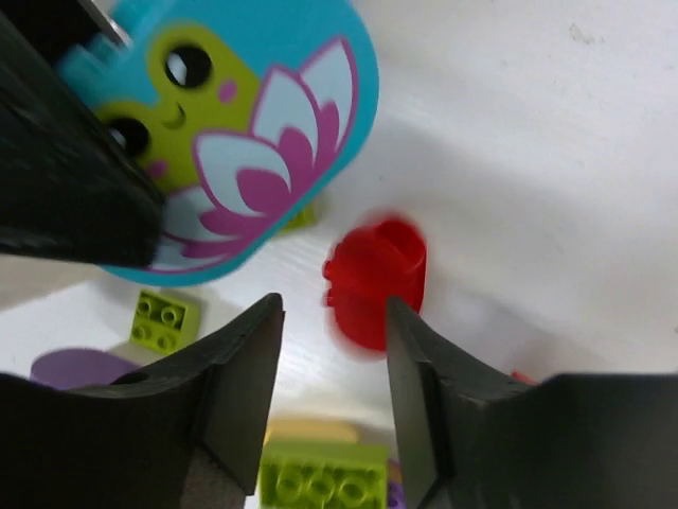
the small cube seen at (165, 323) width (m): 0.036
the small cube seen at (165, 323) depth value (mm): 231
